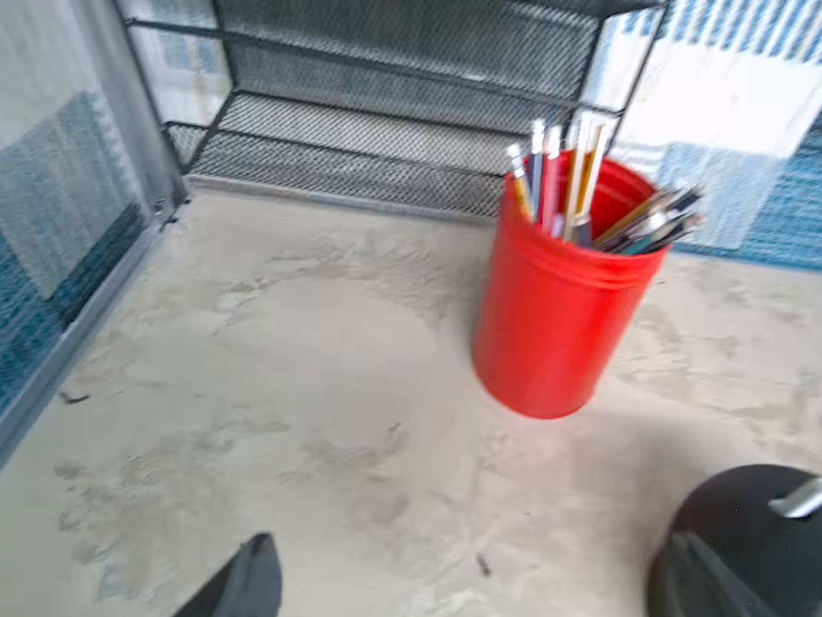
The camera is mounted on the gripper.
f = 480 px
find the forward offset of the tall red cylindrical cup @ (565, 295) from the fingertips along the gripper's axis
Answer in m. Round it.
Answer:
About 0.18m
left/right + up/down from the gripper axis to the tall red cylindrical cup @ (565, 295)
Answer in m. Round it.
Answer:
Right: 0.05m, then down: 0.04m
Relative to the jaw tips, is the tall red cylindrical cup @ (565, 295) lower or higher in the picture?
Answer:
Higher
